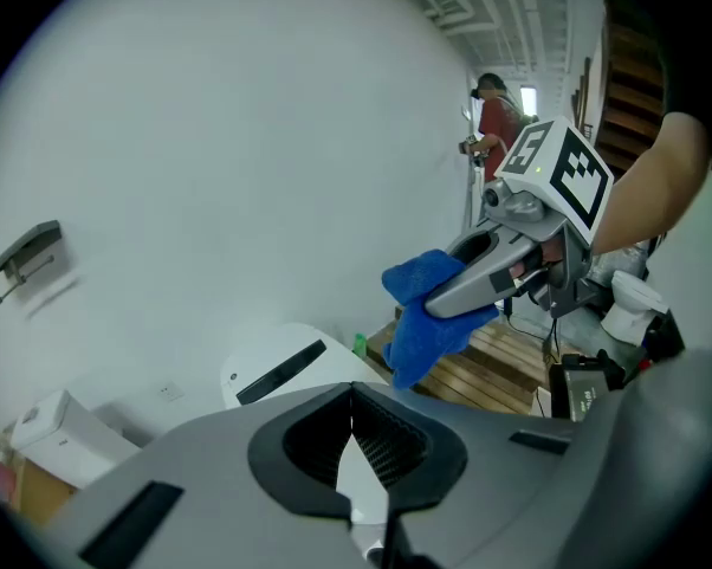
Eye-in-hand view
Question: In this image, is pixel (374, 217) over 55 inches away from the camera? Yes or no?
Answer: no

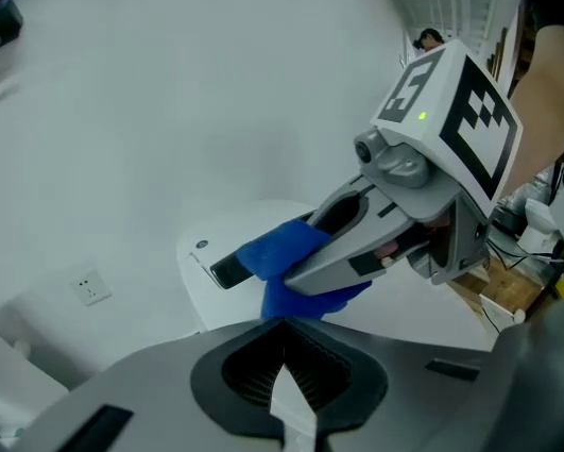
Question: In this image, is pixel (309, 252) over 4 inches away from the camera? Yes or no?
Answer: yes

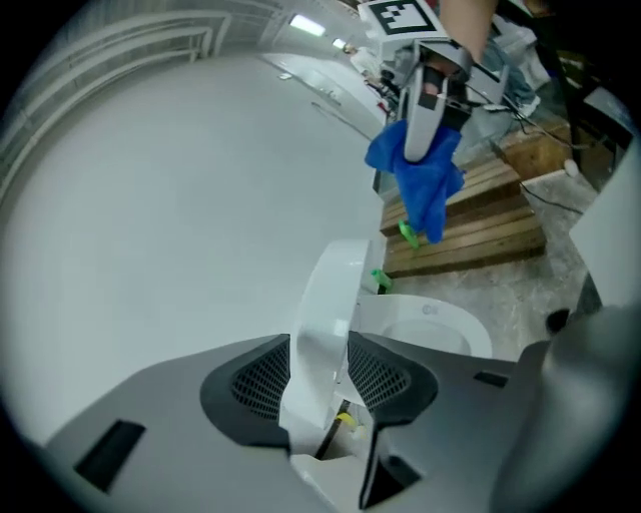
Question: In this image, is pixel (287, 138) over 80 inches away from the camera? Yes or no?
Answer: no

